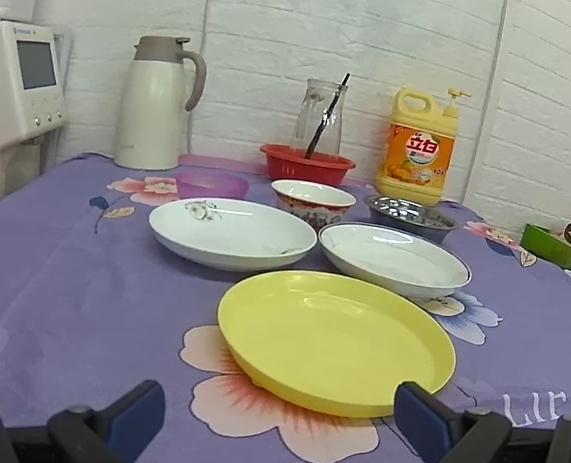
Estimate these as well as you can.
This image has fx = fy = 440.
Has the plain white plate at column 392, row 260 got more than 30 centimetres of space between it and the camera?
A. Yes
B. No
A. Yes
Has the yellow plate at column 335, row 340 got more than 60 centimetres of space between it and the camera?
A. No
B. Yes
A. No
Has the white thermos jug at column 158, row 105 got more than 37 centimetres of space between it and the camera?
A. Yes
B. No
A. Yes
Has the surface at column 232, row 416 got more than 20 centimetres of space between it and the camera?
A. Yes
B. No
A. Yes
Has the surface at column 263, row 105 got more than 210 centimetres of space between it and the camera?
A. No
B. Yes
A. No
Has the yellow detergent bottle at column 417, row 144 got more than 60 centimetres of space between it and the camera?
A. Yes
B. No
A. Yes
